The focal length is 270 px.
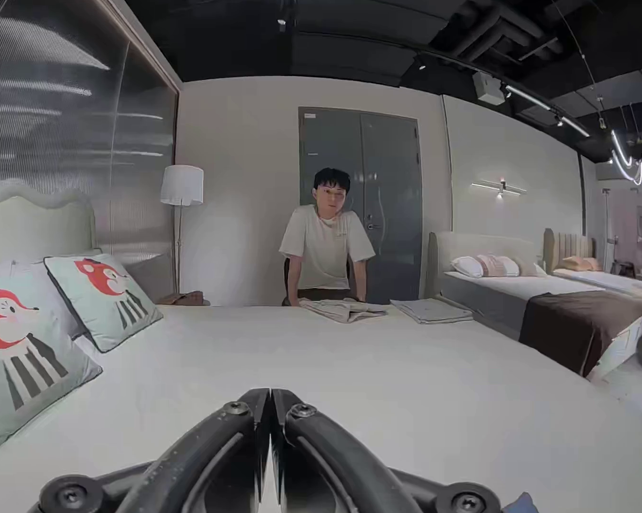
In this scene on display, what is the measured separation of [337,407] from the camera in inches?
20.19

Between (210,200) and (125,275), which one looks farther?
(210,200)

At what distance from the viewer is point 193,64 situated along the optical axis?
2493 mm

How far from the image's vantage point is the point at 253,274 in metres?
2.74

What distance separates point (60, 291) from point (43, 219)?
46.1 cm

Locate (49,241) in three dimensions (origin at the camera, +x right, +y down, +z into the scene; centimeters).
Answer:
(-117.4, -9.9, 77.5)

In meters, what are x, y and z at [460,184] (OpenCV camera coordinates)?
(1.770, -0.917, 3.105)

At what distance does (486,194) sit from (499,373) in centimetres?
327.6

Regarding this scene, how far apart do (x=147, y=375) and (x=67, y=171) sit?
4.058 ft

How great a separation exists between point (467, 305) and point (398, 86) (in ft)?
8.65

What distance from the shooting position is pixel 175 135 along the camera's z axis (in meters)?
2.52

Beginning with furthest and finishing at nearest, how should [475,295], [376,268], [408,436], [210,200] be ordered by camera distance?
1. [376,268]
2. [210,200]
3. [475,295]
4. [408,436]

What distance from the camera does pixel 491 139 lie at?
3.17 m

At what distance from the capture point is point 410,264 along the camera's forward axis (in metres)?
3.10

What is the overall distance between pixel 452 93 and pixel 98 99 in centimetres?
392.6

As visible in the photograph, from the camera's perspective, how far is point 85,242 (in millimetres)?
1060

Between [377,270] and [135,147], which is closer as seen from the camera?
[135,147]

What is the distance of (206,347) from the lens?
771mm

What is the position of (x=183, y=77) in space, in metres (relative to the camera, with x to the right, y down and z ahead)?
(-1.516, -2.190, 2.489)

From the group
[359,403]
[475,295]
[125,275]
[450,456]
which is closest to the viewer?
[450,456]

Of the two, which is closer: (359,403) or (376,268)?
(359,403)

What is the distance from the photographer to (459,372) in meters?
0.66

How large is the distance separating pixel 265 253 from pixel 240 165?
0.98m
